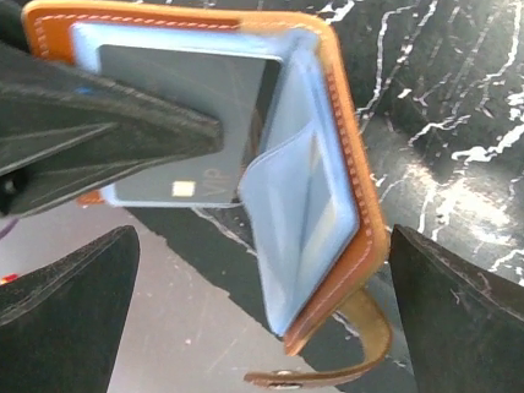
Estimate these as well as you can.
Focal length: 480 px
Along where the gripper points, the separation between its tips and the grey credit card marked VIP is 4 cm.
